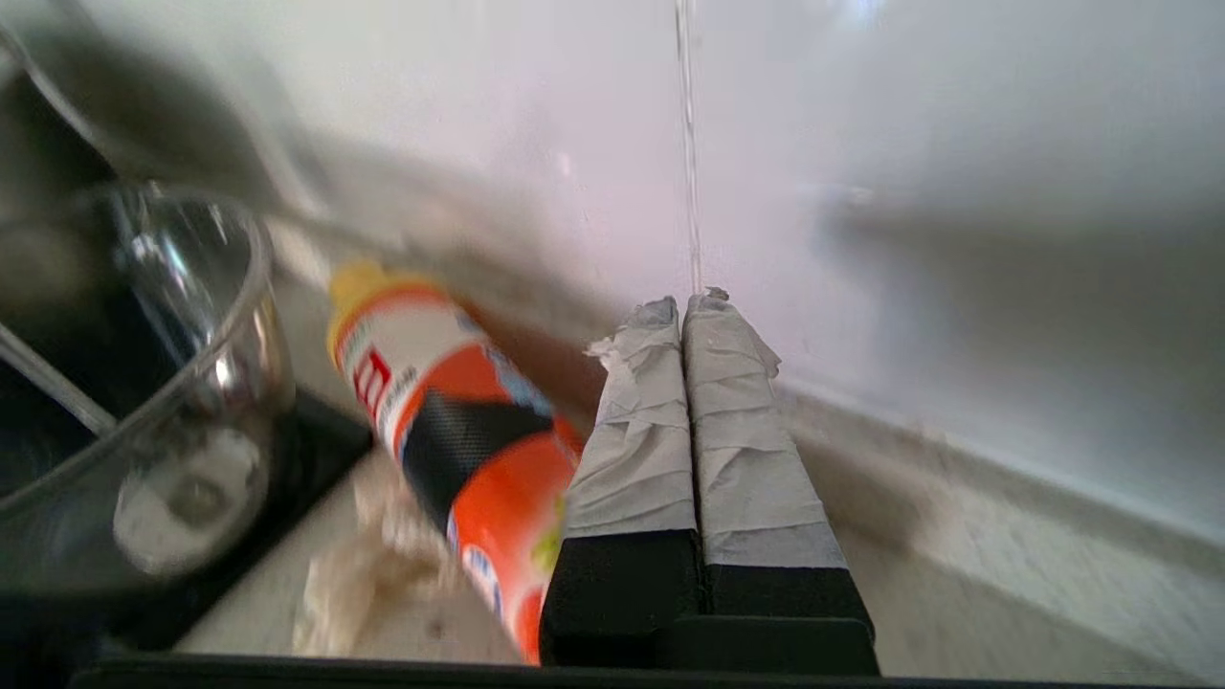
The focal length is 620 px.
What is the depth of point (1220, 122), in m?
0.103
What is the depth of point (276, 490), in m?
0.237
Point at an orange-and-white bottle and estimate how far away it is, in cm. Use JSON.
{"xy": [449, 431], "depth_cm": 19.2}
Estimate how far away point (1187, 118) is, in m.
0.105
